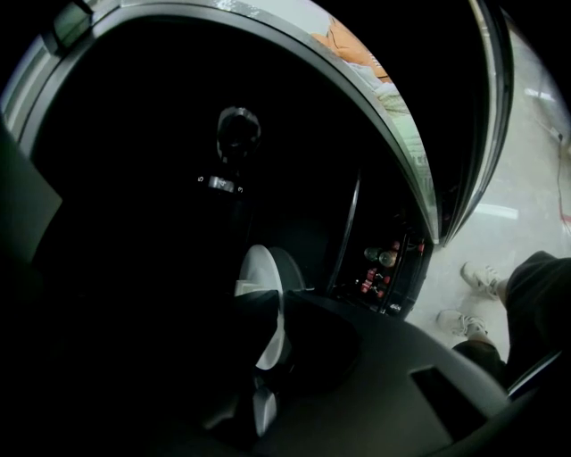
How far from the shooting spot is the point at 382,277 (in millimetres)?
462

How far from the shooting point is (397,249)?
414 mm
